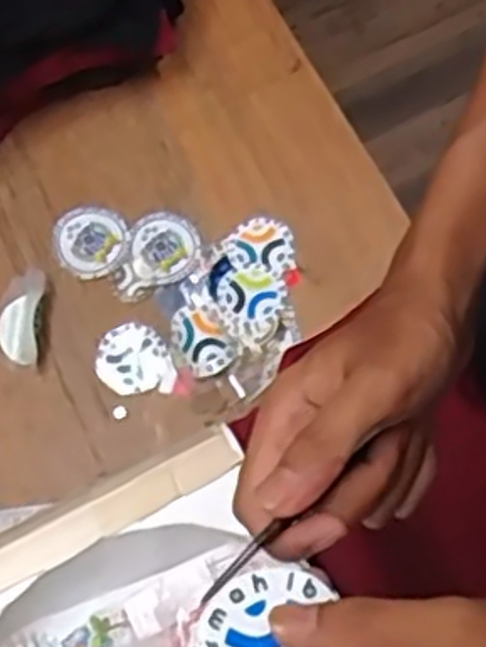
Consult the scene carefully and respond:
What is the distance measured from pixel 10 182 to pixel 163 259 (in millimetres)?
151

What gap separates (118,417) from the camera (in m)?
0.77

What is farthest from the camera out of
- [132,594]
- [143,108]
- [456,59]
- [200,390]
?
[456,59]

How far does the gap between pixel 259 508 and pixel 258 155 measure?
49.8 cm

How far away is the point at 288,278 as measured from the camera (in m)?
0.78

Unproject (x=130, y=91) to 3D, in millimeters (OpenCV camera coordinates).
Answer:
(-95, -200, 838)

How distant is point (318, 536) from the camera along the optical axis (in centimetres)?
36.9

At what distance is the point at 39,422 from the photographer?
0.77m

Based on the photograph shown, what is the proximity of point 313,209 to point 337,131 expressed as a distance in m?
0.07

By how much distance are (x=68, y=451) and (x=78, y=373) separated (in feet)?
0.20

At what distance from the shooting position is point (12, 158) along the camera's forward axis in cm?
83.8

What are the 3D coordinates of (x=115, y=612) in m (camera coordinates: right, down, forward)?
(-0.069, 0.160, 0.558)

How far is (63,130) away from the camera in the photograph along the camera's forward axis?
0.84m

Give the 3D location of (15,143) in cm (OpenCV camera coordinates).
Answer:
(-18.9, -15.3, 83.8)

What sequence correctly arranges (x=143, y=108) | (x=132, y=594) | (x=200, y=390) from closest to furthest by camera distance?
(x=132, y=594) < (x=200, y=390) < (x=143, y=108)

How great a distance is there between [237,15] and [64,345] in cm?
32.9

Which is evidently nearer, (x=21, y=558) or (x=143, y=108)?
(x=21, y=558)

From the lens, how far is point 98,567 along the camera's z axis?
543 millimetres

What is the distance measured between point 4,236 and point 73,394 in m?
0.15

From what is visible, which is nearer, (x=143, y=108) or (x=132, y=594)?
(x=132, y=594)

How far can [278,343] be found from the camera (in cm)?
76.5

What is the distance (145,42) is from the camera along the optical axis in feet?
2.65
